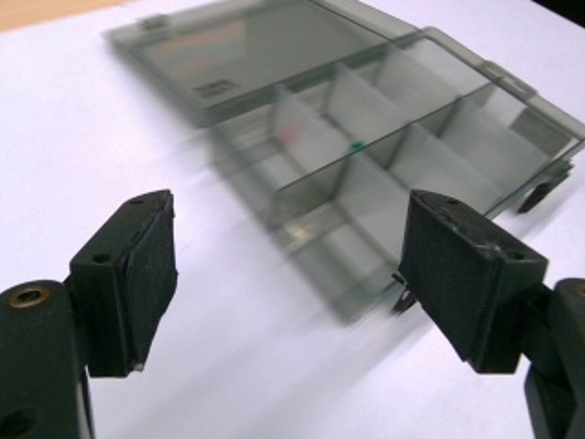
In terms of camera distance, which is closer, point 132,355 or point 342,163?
point 132,355

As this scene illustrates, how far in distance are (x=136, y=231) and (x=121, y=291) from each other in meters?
0.014

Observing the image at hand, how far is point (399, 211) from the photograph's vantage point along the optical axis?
0.652 feet

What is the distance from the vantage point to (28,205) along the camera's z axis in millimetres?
199

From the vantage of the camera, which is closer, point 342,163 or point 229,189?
point 342,163

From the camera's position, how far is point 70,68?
270mm

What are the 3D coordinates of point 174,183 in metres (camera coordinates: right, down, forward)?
(-0.069, -0.021, 0.228)

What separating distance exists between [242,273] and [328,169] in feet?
0.225

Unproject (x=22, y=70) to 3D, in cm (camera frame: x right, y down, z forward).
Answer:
(-18.6, -10.3, 25.9)

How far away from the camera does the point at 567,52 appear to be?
402mm

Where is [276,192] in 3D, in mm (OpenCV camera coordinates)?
(-7, -12, 186)

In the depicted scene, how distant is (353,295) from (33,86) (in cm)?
24.7

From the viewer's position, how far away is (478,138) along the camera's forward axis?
0.829 ft

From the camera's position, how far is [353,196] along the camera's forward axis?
0.221 m

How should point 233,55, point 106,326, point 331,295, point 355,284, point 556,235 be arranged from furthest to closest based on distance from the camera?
point 233,55, point 556,235, point 331,295, point 355,284, point 106,326

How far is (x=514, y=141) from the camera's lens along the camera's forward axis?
23.7 centimetres

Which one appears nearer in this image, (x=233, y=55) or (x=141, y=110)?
(x=141, y=110)

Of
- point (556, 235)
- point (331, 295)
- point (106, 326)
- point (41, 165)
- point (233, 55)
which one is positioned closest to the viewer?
point (106, 326)

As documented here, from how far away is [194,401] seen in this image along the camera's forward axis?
0.527 feet

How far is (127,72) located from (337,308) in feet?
0.732

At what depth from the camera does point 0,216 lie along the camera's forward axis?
19.0cm

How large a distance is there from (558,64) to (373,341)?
34.7 cm

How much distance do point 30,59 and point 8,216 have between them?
0.464ft
